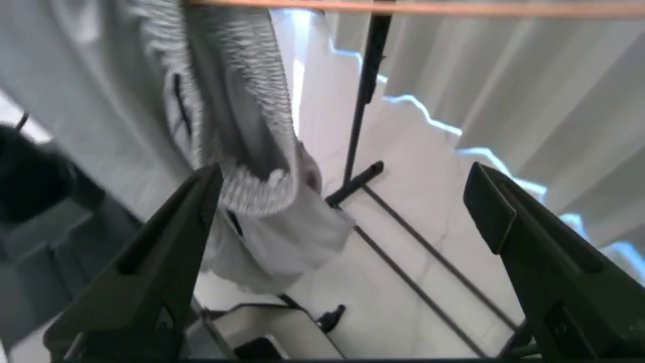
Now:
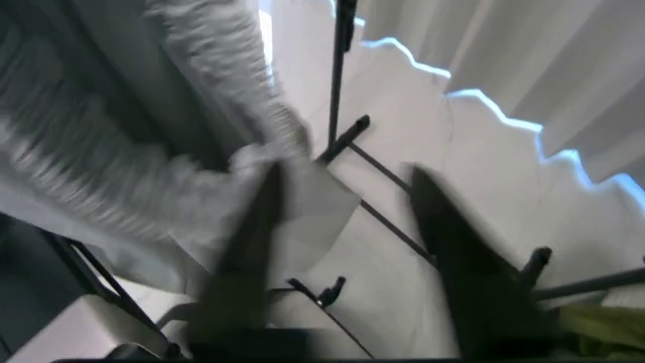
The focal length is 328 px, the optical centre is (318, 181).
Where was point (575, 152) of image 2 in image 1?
[578, 217]
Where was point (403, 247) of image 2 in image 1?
[404, 288]
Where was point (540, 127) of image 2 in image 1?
[544, 189]
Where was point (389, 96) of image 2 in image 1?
[404, 146]
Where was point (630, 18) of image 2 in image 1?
[621, 100]
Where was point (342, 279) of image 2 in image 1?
[342, 307]
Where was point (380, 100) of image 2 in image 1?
[396, 149]
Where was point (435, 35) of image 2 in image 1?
[450, 97]
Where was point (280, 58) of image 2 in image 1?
[309, 104]
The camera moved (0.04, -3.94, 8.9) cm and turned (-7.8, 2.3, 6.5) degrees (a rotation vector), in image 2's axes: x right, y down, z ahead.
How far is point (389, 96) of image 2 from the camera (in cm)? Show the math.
In image 1: (404, 146)
Lens distortion: small
Corrected for the turn = (404, 146) rotated by (7.8, -2.3, -6.5) degrees = (385, 91)
Disparity in y = 91 − 96 = -5 px, too small to triangulate
Depth ≈ 126.3 cm
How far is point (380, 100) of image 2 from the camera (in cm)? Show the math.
In image 1: (396, 149)
Lens distortion: small
Corrected for the turn = (396, 149) rotated by (7.8, -2.3, -6.5) degrees = (377, 95)
Disparity in y = 95 − 100 = -5 px, too small to triangulate
Depth ≈ 125.3 cm
